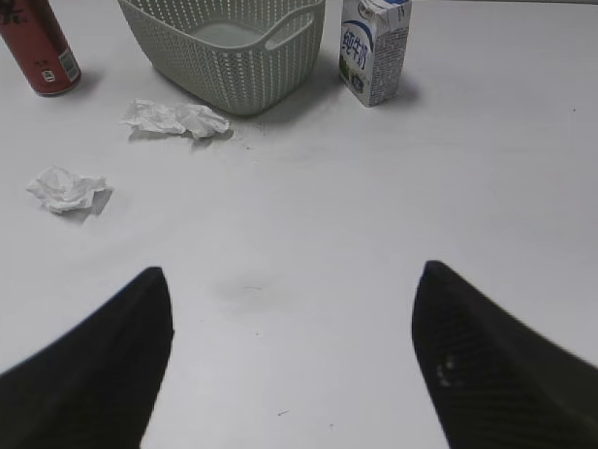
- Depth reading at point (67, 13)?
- 0.624 m
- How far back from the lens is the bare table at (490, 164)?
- 0.430 m
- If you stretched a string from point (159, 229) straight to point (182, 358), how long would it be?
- 0.119 m
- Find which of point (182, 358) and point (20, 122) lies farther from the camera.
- point (20, 122)
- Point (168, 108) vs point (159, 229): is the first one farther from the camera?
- yes
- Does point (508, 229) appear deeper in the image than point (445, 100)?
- no
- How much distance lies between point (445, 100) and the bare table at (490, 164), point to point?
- 0.094 m
